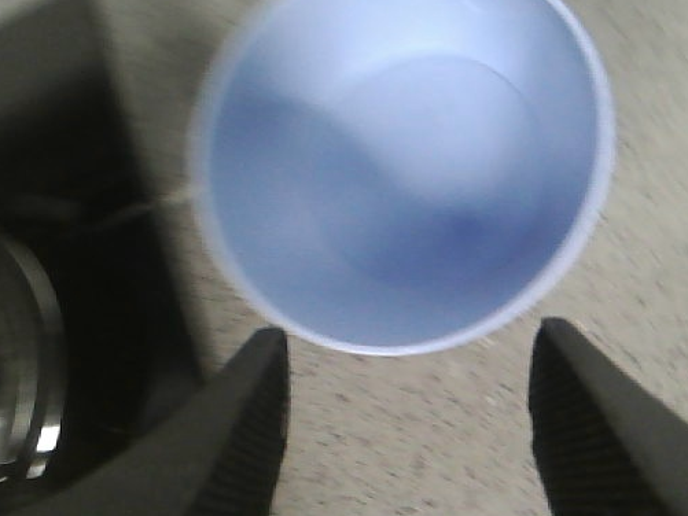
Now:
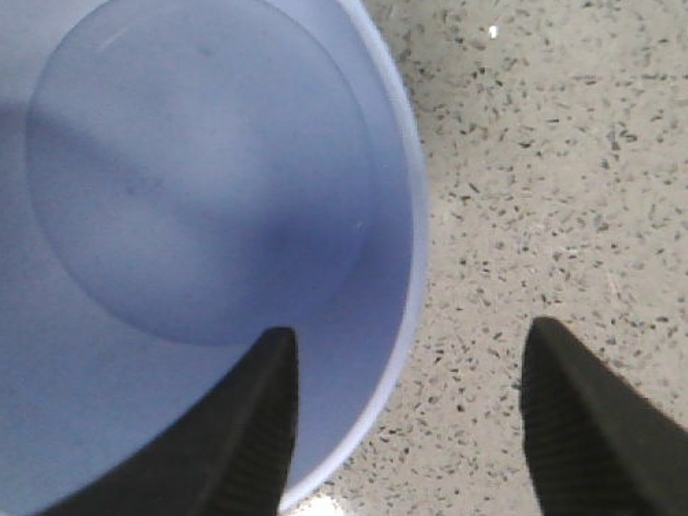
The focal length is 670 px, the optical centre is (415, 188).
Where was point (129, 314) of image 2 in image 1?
[346, 257]
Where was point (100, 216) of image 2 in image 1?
[344, 187]
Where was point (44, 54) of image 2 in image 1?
[345, 76]
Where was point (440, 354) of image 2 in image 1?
hidden
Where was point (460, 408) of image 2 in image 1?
hidden
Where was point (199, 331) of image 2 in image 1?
[391, 280]
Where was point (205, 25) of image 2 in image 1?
[451, 77]
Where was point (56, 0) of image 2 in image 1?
[368, 44]
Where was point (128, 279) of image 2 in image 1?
[351, 233]
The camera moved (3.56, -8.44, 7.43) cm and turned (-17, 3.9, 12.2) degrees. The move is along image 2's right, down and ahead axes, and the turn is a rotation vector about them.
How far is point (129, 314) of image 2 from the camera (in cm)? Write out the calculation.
Same point in image 1: (346, 257)
Lens distortion: small
Without the rotation = (346, 257) rotated by (17, -3.9, -12.2) degrees = (294, 76)
Parallax in y = 76 - 314 = -238 px
Pixels from centre = 76 - 188 = -112 px
Depth = (focal length · move down - pixels from centre · move ahead) / parallax = (670 · (-8.44) - (-112) · 7.43) / (-238) = (-5654.8 - (-832.16)) / (-238) = -4822.64 / (-238) = 20.3 cm
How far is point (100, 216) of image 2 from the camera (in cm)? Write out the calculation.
Same point in image 1: (344, 187)
Lens distortion: small
Without the rotation = (344, 187) rotated by (17, -3.9, -12.2) degrees = (273, 4)
Parallax in y = 4 - 216 = -212 px
Pixels from centre = 4 - 188 = -184 px
Depth = (focal length · move down - pixels from centre · move ahead) / parallax = (670 · (-8.44) - (-184) · 7.43) / (-212) = (-5654.8 - (-1367.12)) / (-212) = -4287.68 / (-212) = 20.2 cm
